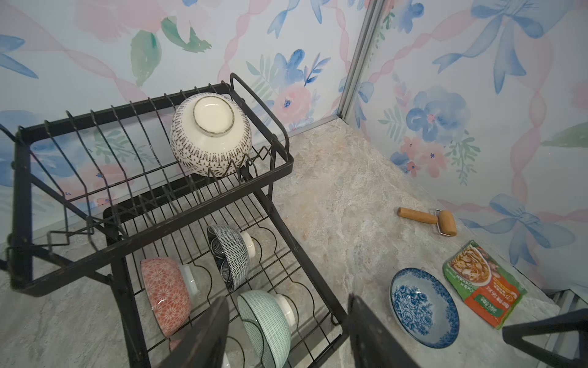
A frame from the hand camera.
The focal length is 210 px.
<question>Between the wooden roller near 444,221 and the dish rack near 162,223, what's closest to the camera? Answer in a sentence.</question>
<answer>In the comparison between the wooden roller near 444,221 and the dish rack near 162,223, the closer to the camera is the dish rack.</answer>
